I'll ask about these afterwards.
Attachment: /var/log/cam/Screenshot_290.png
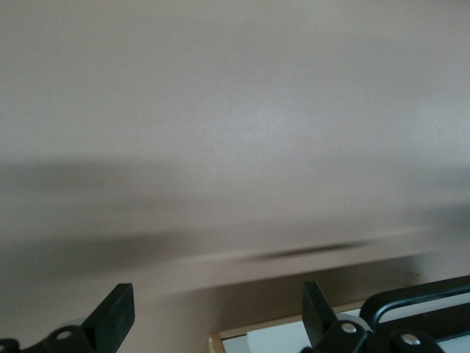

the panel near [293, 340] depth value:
33 cm
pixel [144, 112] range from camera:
28 cm
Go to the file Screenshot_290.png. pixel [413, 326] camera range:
25 cm
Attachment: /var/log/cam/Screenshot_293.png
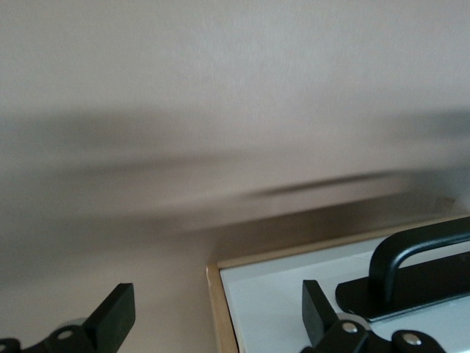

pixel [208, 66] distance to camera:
24 cm
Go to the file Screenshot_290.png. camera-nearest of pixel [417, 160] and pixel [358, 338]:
pixel [358, 338]
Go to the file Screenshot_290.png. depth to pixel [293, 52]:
32 cm
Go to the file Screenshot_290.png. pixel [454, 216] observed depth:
43 cm
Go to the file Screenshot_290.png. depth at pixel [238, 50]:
30 cm
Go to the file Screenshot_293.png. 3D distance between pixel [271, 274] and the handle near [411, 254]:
13 cm
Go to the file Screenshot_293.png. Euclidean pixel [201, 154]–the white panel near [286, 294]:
15 cm
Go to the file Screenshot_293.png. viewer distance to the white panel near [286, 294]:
26 cm
